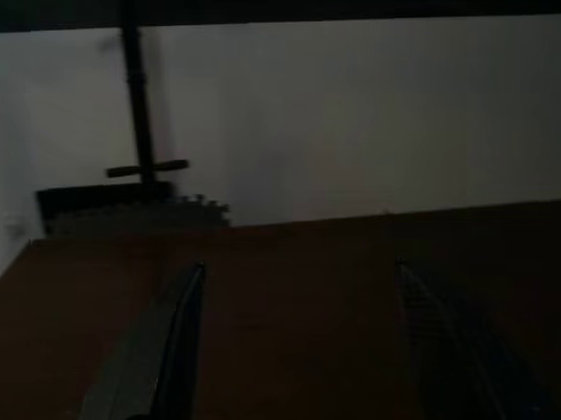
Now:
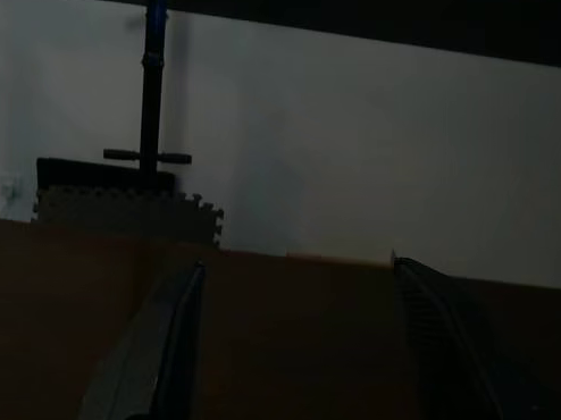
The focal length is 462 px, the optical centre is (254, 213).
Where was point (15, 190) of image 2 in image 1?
[19, 228]
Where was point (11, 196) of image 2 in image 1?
[16, 235]
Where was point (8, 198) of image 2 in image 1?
[13, 236]
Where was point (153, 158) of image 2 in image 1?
[150, 169]
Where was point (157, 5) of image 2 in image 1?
[128, 24]
